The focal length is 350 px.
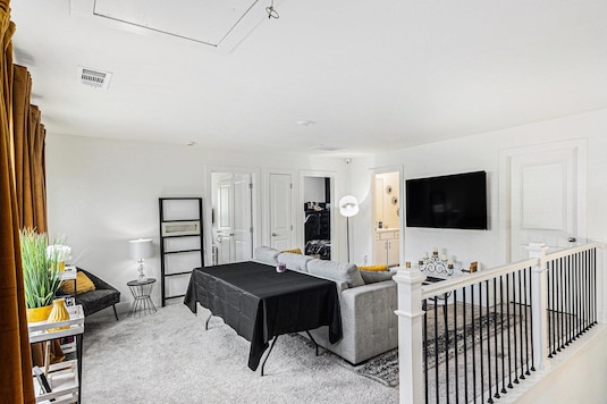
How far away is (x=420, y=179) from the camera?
545cm

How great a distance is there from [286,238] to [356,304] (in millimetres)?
3581

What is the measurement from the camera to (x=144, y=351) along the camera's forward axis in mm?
3522

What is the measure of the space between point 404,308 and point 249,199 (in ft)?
15.3

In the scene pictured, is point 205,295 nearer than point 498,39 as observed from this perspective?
No

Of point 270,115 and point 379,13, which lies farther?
point 270,115

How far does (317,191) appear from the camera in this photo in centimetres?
805

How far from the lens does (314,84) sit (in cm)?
279

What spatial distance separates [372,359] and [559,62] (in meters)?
2.71

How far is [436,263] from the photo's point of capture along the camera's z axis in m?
5.11

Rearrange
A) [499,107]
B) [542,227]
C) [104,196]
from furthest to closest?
1. [104,196]
2. [542,227]
3. [499,107]

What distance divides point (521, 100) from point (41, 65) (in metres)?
3.80

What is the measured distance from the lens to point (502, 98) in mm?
3101

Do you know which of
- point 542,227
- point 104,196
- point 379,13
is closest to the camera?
point 379,13

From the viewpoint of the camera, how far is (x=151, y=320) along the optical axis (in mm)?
4531

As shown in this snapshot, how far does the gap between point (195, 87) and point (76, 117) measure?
1.76m

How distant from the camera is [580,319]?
3401 millimetres

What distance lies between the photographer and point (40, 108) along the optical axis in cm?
351

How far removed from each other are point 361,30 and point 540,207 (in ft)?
11.4

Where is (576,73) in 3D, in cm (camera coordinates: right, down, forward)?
(203, -95, 252)

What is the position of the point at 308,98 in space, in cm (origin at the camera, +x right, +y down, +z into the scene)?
(5, -91, 314)

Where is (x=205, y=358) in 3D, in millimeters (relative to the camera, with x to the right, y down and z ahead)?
(-898, 1450, 3288)

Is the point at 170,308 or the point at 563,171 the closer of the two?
the point at 563,171
